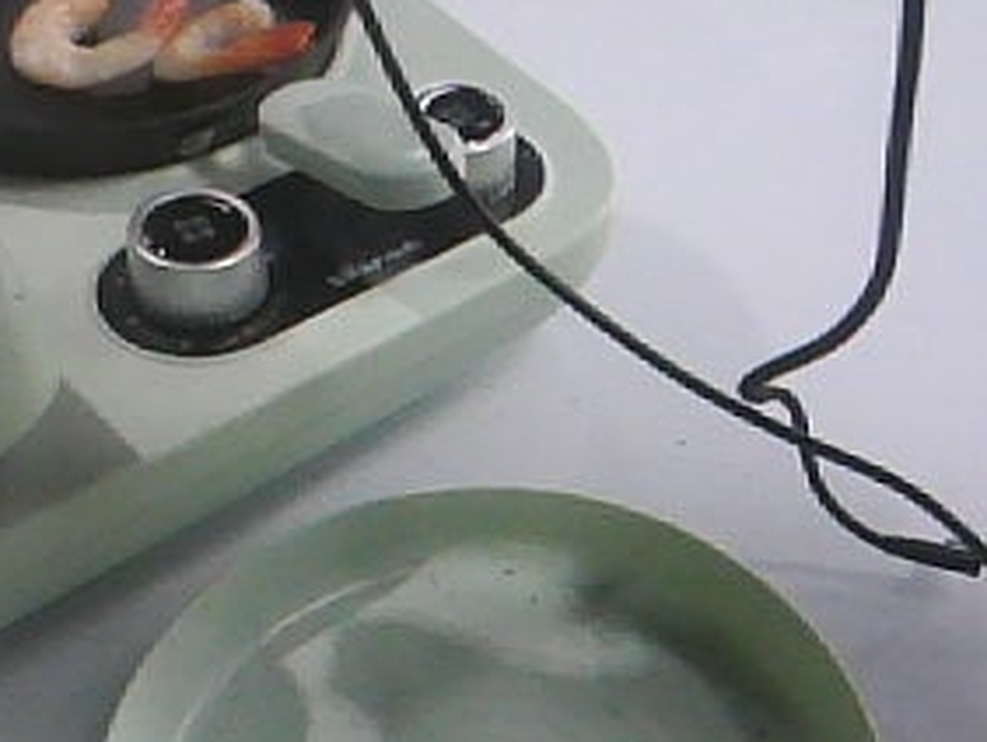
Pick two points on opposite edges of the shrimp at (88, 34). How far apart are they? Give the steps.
Physical size ≈ 4.8 cm
Edges: (8, 42), (179, 26)
Size in the image = √((179 - 8)² + (42 - 26)²) = 172 px
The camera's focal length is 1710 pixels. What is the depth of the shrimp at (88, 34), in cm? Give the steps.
Depth = focal length × physical size / size in the image = 1710 × 4.8 / 172 = 47.7 cm
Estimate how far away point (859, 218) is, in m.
0.581
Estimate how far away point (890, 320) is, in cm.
55.1
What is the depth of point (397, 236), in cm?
46.1
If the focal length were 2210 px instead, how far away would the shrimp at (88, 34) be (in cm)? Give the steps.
Depth = focal length × physical size / size in the image = 2210 × 4.8 / 172 = 61.7 cm
